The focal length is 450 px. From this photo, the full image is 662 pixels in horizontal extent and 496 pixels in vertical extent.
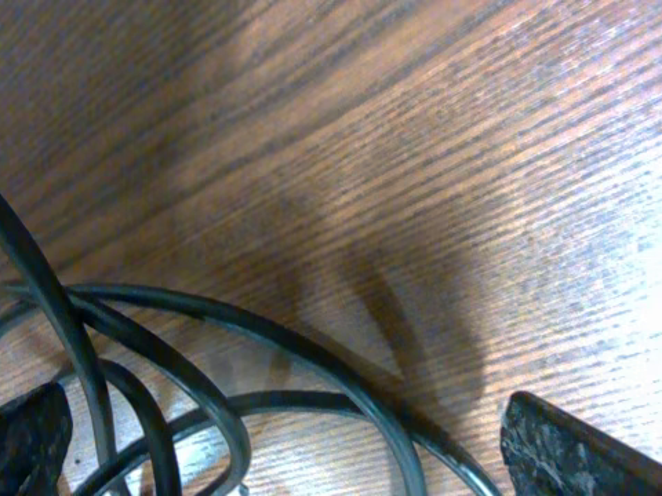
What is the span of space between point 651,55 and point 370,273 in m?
0.069

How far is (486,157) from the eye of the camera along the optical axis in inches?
3.88

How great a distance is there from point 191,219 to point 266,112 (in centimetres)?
3.6

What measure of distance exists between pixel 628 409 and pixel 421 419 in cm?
4.5

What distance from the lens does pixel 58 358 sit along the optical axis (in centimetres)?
14.9

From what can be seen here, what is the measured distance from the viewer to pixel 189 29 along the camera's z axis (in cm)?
10.7

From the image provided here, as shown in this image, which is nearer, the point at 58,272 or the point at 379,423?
the point at 379,423

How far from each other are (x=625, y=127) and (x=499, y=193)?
0.082 feet

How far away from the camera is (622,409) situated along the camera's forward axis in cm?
10.5

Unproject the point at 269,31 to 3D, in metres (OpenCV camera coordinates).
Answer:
(-0.014, -0.051, 0.103)

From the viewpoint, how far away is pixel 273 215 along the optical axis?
0.114 meters

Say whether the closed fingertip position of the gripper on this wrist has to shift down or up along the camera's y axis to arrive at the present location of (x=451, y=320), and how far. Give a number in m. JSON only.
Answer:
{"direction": "up", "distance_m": 0.017}

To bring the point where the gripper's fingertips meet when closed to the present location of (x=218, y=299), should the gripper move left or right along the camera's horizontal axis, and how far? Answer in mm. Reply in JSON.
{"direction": "left", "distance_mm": 23}

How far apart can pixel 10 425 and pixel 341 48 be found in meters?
0.098

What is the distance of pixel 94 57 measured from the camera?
0.116 meters

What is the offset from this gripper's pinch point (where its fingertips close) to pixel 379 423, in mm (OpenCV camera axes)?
(21, 10, 19)

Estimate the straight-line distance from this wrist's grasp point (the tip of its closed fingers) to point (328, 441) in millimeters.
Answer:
40

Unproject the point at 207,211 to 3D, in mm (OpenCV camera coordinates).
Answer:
(-34, -10, 119)

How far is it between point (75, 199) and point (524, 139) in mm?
122

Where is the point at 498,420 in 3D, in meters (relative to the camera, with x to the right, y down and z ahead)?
(0.040, 0.042, 0.113)

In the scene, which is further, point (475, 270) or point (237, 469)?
point (237, 469)

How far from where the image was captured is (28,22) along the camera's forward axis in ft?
0.388

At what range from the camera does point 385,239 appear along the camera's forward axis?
10.8 centimetres

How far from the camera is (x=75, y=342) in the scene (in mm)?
98
